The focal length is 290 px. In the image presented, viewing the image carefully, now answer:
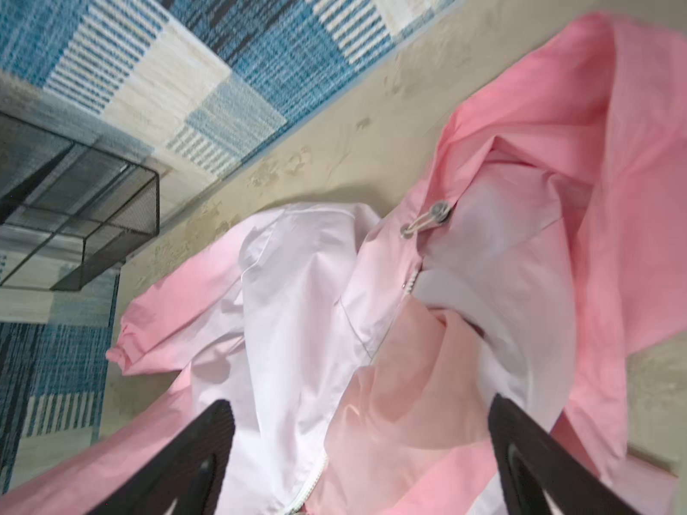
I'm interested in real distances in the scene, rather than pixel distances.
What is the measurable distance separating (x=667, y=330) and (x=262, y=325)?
0.312 metres

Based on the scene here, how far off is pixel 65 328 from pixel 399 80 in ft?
2.837

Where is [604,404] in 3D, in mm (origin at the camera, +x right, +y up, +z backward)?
(162, -85, -170)

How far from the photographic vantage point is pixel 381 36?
409mm

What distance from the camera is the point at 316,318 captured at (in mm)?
277

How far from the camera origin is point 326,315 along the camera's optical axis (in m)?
0.278

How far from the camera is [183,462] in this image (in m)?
0.073

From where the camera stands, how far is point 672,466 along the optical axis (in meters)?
0.173

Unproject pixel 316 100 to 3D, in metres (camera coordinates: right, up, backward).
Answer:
(-0.044, 0.246, -0.487)

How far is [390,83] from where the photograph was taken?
38.7 cm

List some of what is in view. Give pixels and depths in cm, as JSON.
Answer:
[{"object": "hood", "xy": [668, 133], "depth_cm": 17.6}, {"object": "toggle", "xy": [427, 219], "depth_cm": 23.0}]

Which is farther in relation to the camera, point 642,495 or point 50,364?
point 50,364

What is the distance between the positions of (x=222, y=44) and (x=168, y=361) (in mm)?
446

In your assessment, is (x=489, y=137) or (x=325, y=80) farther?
(x=325, y=80)

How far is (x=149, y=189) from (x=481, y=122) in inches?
22.68

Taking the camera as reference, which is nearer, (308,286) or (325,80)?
(308,286)

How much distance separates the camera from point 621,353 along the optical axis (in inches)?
6.50

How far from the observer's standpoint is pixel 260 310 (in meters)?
0.303
